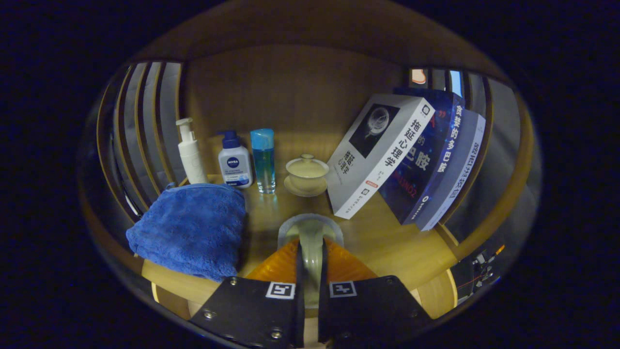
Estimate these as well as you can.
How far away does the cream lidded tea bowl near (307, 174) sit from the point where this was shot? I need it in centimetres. 27.9
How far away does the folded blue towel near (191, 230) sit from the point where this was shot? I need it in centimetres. 13.2
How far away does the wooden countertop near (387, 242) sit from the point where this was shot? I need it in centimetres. 21.1
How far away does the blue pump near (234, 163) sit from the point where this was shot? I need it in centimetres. 27.4
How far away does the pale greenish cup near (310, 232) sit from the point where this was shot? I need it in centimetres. 14.3
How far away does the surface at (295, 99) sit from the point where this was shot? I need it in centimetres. 29.3
